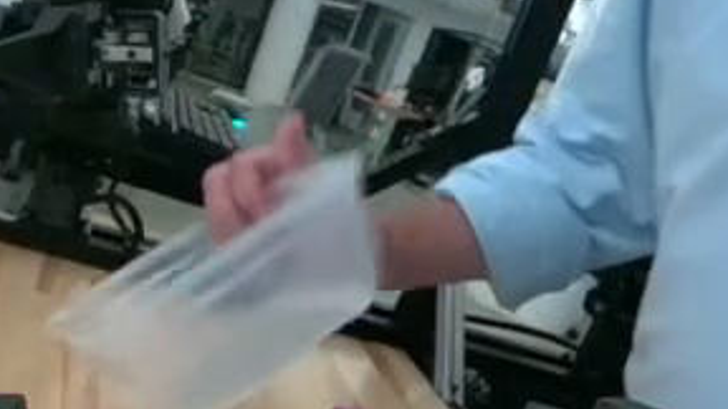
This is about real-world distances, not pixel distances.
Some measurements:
Question: How long would a straight line from the spot at pixel 706,177 to the spot at pixel 446,165 be?
Answer: Roughly 33.2 centimeters.

Question: Check which of the spot at pixel 400,23 and the spot at pixel 395,362 is farther from the camera.
Answer: The spot at pixel 400,23, it's more distant.

Question: What depth does the camera see the spot at pixel 87,39 at?
Answer: Maybe 54.6 centimeters.

Question: How much is the distance from the spot at pixel 87,39 to the spot at pixel 436,132?
Answer: Around 35.4 centimeters, point to point.

Question: Give me the range from the camera to the spot at pixel 436,132.
Answer: Looks like 79.2 centimeters.

Question: closest to cam between the spot at pixel 446,165 and the spot at pixel 706,177?
Answer: The spot at pixel 706,177, I think.

Question: Calculate the distance from the spot at pixel 395,362 to the spot at pixel 499,407.
Answer: Estimated: 17.0 centimeters.

